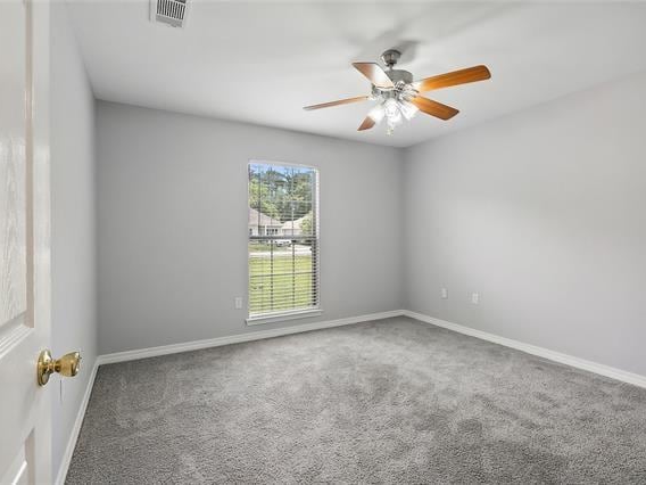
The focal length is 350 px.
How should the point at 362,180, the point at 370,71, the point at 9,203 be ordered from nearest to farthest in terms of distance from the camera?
the point at 9,203
the point at 370,71
the point at 362,180

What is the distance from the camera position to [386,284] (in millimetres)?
5029

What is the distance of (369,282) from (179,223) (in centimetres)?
257

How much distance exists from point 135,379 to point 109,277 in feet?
3.35

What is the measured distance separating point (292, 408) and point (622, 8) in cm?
316

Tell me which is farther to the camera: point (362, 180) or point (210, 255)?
point (362, 180)

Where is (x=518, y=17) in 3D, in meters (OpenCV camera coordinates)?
(1.15, -1.33, 2.10)

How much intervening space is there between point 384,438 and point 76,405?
6.15 feet

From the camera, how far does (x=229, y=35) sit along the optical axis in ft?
7.45

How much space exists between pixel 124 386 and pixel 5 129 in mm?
2794

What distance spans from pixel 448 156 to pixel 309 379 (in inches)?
126

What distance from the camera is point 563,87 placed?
3064mm

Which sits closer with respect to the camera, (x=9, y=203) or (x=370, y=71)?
(x=9, y=203)

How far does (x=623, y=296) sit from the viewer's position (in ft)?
9.57

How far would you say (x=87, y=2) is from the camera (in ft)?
6.44

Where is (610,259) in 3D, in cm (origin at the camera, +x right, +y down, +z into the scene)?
(242, 14, 300)

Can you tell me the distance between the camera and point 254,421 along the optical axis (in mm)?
2274

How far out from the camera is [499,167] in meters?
3.88

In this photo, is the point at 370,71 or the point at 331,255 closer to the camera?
the point at 370,71

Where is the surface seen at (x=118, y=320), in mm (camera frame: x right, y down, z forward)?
(-1945, 742, 3364)

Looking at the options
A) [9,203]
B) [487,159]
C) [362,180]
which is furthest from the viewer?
[362,180]

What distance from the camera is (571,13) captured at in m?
2.07

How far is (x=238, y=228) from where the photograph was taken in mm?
3943
